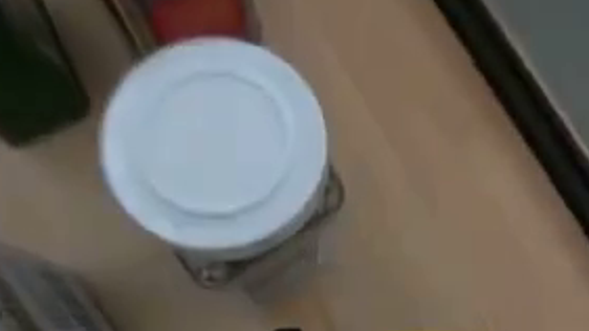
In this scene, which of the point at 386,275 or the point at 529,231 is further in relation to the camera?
the point at 529,231

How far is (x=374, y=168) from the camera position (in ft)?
0.822

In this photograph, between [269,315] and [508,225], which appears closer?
[269,315]

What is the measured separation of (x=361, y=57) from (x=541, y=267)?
16.7cm

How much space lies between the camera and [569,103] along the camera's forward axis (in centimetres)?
125.7

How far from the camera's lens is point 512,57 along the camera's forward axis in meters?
0.404

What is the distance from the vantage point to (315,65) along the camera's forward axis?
0.262m

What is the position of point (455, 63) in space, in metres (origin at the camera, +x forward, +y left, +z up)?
(0.422, -0.101, 0.063)

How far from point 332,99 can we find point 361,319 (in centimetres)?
8.2

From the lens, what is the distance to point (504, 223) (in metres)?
0.391

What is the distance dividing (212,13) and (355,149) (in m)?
0.068

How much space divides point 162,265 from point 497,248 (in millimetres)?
219

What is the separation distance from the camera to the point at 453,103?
1.360ft

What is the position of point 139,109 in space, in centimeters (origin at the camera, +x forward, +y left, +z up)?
(14.4, 3.0, 1.0)

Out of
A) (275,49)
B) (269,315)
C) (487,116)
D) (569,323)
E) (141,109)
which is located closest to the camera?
(141,109)

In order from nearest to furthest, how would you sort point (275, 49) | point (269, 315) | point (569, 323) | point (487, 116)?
point (269, 315) < point (275, 49) < point (569, 323) < point (487, 116)

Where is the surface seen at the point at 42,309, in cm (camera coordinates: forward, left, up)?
(17.7, 6.1, -3.6)

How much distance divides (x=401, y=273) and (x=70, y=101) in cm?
12.6

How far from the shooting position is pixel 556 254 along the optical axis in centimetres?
38.4

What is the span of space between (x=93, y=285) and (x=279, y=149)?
0.129 m

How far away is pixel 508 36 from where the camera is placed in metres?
0.408

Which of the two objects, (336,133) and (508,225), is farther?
(508,225)

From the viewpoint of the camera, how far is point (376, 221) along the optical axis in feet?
0.804
